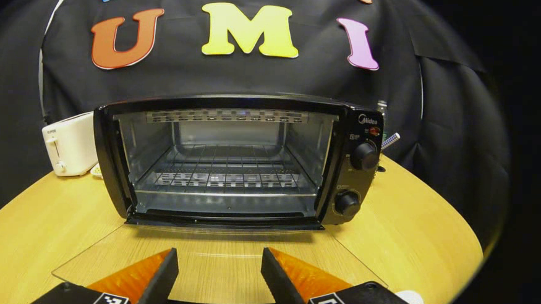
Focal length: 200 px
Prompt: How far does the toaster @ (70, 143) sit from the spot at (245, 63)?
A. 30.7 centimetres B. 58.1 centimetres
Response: B

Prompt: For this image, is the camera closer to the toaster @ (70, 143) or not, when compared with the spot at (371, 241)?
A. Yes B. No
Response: B

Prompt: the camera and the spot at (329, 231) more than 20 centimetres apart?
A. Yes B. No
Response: A

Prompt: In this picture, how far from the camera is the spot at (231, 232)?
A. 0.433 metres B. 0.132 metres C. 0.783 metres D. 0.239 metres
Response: D

